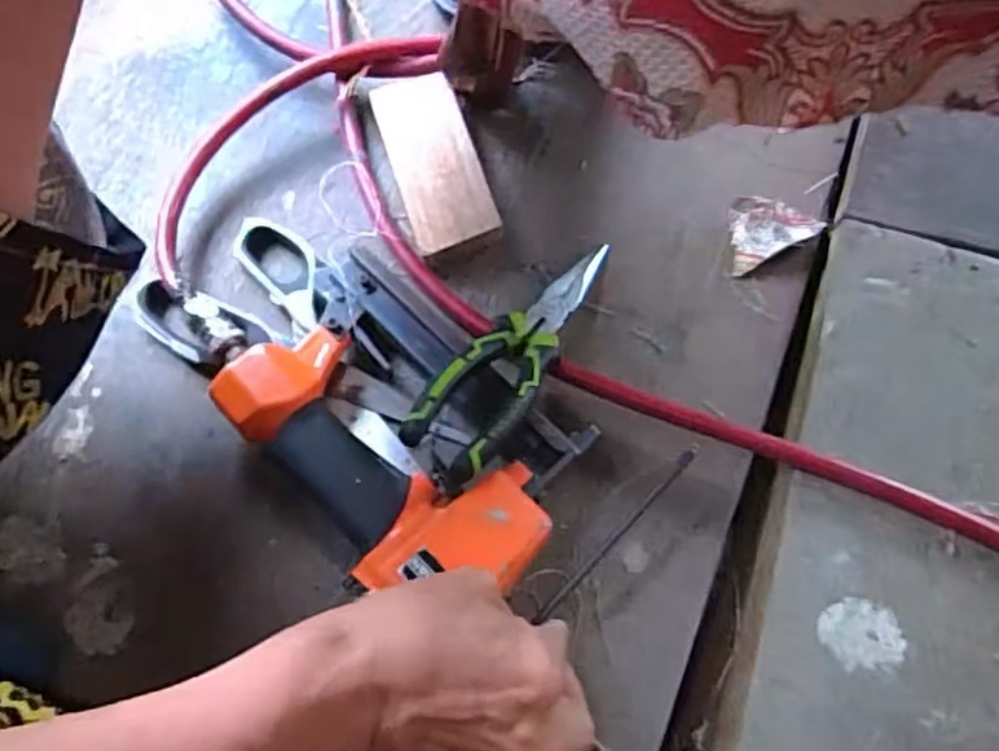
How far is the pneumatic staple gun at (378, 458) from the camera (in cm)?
43.4
